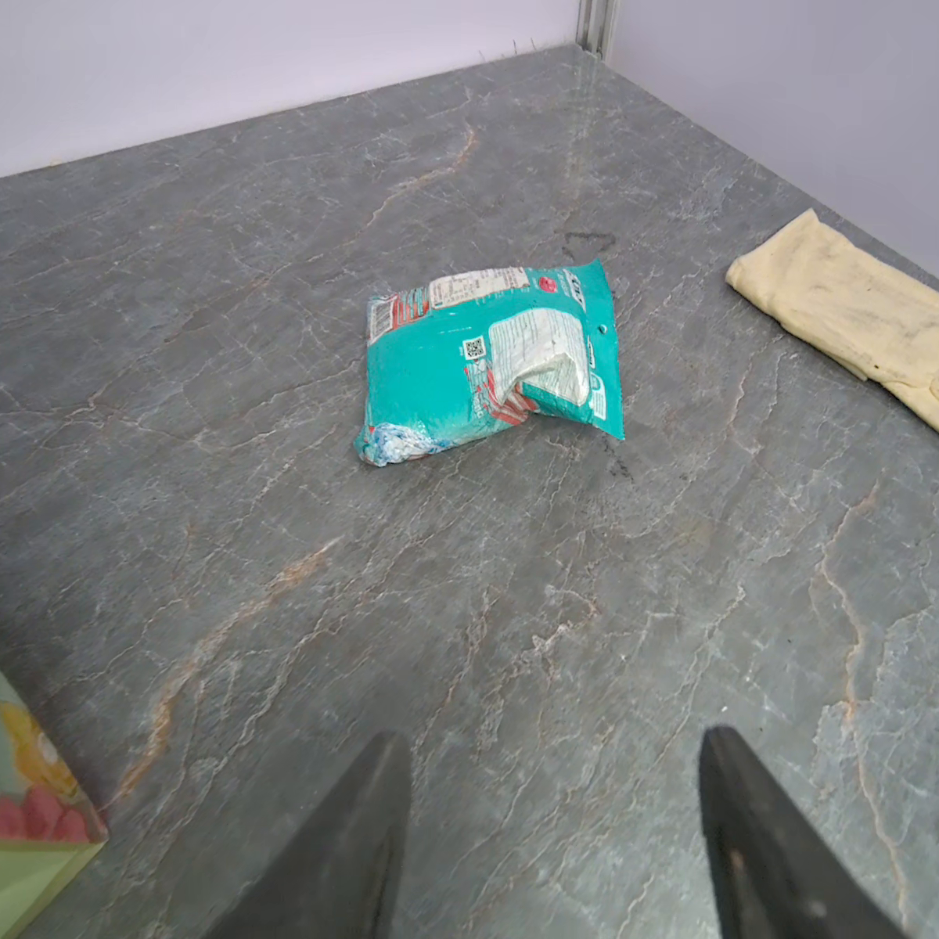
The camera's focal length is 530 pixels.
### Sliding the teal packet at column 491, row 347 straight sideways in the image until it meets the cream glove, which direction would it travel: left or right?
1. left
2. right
2

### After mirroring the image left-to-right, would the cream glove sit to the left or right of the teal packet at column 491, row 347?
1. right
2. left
2

